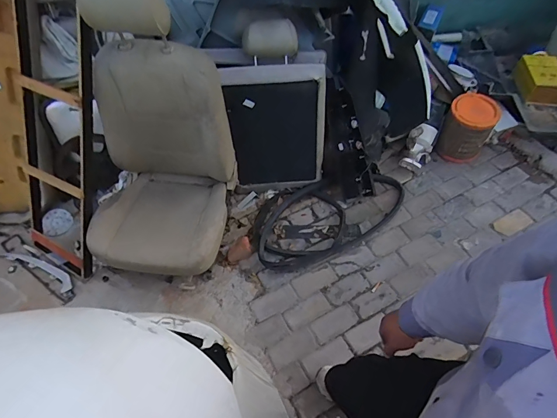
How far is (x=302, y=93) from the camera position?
1.61m

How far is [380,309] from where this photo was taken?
4.952 ft

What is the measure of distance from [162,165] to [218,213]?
0.35m

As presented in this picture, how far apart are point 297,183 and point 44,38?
4.251 ft

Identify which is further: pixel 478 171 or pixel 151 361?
pixel 478 171

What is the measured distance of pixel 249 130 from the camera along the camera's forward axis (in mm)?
1717

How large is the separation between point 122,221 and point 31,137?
518 mm

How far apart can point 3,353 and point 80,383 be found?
0.15m

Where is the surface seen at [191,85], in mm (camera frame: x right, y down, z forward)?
(-314, -444, 1323)

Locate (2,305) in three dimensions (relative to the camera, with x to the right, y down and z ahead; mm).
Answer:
(-1188, 416, 1586)

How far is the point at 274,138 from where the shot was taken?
68.46 inches

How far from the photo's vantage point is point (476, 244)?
1.67 metres

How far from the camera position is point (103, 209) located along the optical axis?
1.58m

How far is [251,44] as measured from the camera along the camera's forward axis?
1.52m

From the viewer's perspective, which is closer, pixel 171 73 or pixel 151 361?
pixel 151 361

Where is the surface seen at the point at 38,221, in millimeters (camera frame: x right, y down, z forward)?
(-1109, 58, 1704)

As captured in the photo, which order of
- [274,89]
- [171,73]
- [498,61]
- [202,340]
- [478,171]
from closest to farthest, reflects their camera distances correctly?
[202,340] → [171,73] → [274,89] → [478,171] → [498,61]

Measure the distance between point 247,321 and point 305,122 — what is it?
0.92 meters

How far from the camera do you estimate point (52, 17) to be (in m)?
1.63

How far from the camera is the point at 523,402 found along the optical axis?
23.8 cm

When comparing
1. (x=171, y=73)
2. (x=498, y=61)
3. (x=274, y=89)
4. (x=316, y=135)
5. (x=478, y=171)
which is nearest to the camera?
(x=171, y=73)

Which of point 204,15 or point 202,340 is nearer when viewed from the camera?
point 202,340

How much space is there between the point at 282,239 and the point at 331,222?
25.2cm
